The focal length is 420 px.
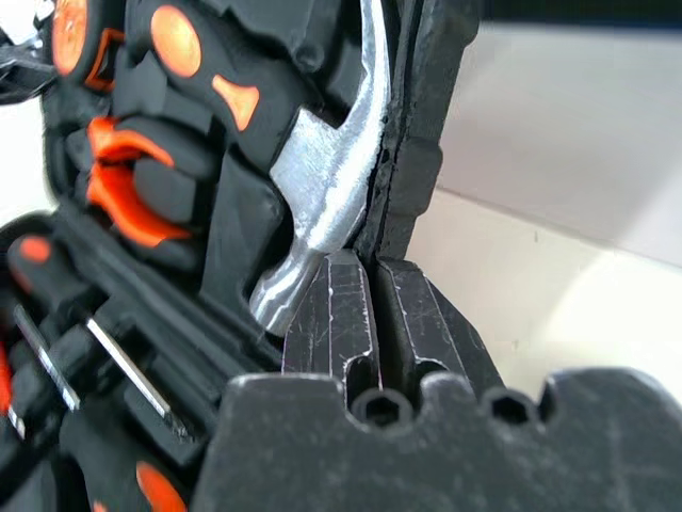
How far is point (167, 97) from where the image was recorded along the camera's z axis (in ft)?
0.516

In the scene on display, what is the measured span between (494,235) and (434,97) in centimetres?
9.2

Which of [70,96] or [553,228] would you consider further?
[70,96]

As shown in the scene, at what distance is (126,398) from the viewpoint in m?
0.138

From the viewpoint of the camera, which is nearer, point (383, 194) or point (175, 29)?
point (383, 194)

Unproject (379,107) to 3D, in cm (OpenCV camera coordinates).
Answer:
(1.0, -3.2, 9.2)

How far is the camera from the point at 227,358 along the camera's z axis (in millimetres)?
122

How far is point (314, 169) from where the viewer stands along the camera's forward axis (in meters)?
0.106

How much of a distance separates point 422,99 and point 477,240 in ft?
0.304

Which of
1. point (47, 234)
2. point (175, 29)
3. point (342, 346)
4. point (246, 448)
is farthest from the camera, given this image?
point (47, 234)

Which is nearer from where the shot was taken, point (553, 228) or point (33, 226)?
point (553, 228)

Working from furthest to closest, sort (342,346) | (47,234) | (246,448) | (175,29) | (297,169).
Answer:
(47,234), (175,29), (297,169), (342,346), (246,448)

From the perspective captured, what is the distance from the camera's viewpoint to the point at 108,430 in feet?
0.454

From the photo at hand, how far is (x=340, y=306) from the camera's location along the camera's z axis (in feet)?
0.242

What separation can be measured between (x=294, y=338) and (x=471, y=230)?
0.407ft

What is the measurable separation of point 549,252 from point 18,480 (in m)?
0.210

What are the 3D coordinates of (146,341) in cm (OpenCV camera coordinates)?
(-6.5, 3.0, 14.4)

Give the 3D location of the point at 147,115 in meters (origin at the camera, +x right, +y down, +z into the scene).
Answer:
(-0.076, -0.055, 0.168)

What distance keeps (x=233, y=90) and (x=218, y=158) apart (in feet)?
0.087

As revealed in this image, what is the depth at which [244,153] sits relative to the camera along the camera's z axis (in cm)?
12.4

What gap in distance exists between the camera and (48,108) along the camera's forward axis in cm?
23.4

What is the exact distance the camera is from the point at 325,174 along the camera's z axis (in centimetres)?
10.4

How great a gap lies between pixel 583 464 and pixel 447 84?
77 mm
